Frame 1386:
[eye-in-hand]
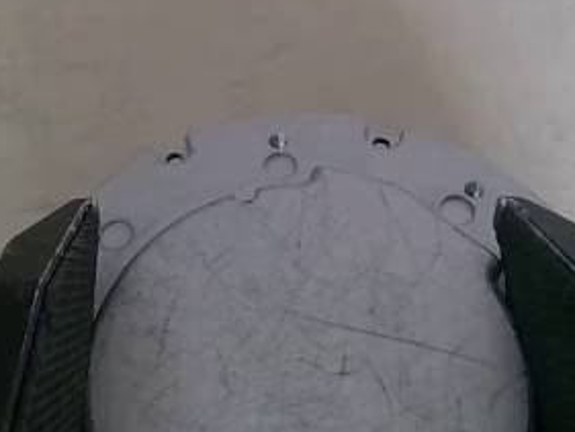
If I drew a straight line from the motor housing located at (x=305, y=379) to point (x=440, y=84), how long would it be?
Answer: 3.2 in
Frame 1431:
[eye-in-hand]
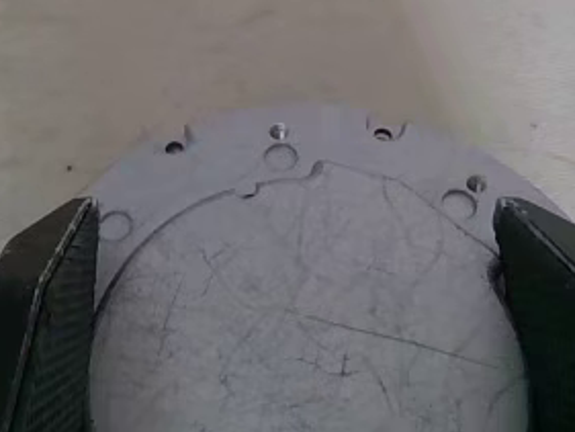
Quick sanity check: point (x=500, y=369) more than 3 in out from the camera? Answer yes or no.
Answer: yes
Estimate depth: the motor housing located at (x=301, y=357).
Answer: 3.8 in
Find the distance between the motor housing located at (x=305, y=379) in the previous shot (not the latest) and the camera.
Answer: 3.6 in
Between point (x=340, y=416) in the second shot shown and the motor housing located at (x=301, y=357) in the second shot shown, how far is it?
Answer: 0.3 in
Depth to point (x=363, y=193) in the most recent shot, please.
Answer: 4.2 in
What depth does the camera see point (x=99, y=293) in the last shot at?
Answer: 3.9 in
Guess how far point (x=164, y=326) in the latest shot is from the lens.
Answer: 3.8 in
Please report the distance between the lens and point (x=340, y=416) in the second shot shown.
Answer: 3.6 in
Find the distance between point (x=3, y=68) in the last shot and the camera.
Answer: 5.5 in
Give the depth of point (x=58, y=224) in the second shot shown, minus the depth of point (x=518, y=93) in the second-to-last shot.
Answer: -2.3 in
